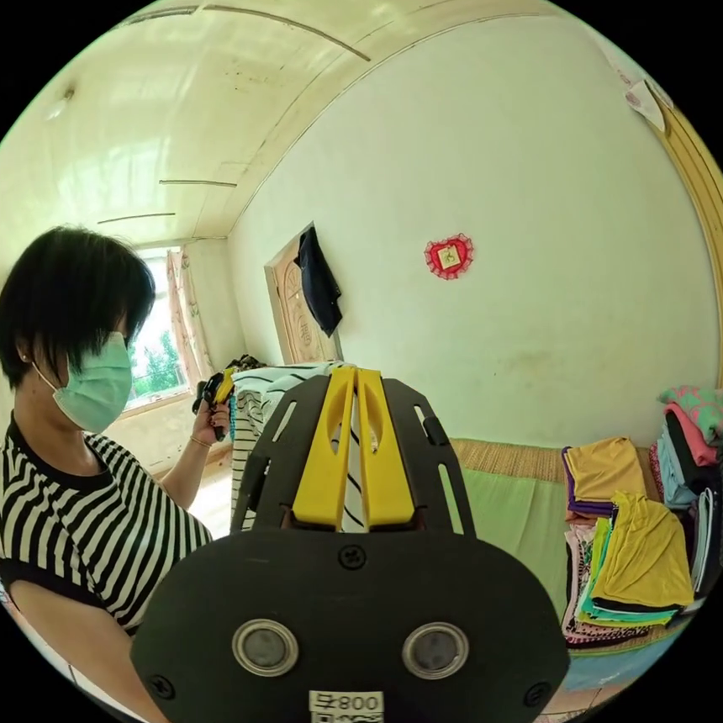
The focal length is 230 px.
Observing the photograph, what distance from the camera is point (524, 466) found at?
85.3 centimetres

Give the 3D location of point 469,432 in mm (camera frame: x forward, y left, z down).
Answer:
(1208, -609, 391)

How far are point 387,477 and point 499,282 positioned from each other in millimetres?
1157

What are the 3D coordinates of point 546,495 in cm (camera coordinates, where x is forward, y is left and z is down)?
(63.9, -70.5, 49.2)

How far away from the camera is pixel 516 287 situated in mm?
901

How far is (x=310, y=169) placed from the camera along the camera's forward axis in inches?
61.01

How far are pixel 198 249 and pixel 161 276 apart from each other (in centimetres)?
65.9

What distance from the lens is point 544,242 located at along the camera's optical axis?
2.500ft

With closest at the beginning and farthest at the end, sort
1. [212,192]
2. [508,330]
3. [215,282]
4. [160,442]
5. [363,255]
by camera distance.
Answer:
[508,330]
[363,255]
[212,192]
[160,442]
[215,282]

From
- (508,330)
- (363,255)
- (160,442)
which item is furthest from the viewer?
(160,442)

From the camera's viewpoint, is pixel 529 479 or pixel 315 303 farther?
pixel 315 303

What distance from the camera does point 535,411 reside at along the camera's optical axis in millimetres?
937

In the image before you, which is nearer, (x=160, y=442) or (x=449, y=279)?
(x=449, y=279)

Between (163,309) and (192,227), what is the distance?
46.58 inches

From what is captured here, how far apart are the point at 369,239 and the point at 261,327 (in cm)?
193.1

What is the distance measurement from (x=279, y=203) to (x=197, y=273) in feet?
5.714

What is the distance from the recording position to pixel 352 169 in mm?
1298

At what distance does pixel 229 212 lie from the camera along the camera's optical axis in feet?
7.909

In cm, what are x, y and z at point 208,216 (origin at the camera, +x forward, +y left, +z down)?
(232.1, 193.1, -188.9)

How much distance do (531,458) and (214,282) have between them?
3.902 meters

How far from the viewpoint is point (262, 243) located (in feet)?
7.552

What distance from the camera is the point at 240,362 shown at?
2798mm

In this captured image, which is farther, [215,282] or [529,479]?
[215,282]
